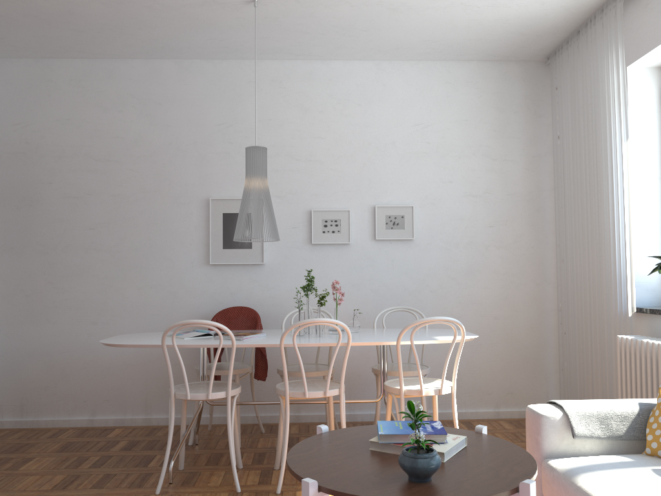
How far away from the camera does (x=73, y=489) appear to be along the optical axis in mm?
3096

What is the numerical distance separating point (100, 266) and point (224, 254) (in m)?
0.98

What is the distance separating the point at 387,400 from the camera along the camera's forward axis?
3382mm

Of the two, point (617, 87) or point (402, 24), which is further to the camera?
point (402, 24)

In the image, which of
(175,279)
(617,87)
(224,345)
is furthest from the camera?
(175,279)

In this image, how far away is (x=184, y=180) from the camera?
457cm

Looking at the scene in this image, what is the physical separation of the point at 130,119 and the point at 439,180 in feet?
8.31

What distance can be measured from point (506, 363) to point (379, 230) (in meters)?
1.49

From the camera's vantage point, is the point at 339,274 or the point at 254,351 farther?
the point at 339,274

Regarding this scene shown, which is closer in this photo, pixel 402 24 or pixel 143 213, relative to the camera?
pixel 402 24

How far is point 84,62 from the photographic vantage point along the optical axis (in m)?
4.58

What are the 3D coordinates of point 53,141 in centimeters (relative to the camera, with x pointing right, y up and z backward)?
(-220, 92, -454)

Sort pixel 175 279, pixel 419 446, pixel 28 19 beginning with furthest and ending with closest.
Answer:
pixel 175 279 > pixel 28 19 > pixel 419 446

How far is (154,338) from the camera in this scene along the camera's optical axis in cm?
349

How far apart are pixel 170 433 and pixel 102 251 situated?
1.99 m

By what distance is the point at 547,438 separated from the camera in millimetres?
2216

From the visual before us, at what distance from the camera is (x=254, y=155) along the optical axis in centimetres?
355

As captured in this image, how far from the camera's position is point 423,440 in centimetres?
128

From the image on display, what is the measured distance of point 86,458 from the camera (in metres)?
3.64

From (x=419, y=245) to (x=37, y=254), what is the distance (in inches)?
119

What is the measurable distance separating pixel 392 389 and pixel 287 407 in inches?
23.4

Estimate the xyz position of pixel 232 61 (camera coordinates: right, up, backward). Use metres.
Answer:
(-0.80, 1.59, -4.62)

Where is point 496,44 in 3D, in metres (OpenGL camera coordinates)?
(1.26, 1.63, -4.37)
